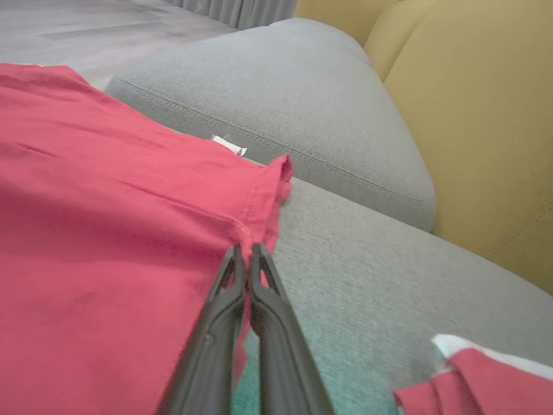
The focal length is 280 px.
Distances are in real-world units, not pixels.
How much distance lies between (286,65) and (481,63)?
1.199 ft

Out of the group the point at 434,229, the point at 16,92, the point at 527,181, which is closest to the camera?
the point at 16,92

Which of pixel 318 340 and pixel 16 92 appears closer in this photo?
pixel 318 340

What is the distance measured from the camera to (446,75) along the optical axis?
69.8cm

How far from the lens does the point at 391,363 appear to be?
131 millimetres

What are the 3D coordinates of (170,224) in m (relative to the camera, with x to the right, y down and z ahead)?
(-0.044, 0.007, 0.115)

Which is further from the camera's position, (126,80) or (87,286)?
(126,80)

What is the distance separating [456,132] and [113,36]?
181.0cm

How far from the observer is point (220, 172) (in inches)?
7.72

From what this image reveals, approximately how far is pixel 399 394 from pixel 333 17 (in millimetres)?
2537

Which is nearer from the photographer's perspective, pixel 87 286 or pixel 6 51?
pixel 87 286

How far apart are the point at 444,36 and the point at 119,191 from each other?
995 millimetres

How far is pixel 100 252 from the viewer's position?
0.11m

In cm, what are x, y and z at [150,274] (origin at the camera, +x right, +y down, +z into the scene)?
(-5.3, 2.8, 11.2)

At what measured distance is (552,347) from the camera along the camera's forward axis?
0.20m

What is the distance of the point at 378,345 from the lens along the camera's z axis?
0.14m

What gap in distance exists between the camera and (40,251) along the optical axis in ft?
0.33

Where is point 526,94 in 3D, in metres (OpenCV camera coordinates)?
(0.343, -0.155, 0.427)

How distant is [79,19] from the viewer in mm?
1629

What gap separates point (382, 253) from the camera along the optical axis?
0.673 ft

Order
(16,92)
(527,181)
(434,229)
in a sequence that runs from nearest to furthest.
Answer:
(16,92) → (527,181) → (434,229)

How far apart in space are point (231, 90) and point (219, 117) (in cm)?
6.2

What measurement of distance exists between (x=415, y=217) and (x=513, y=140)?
0.515 ft
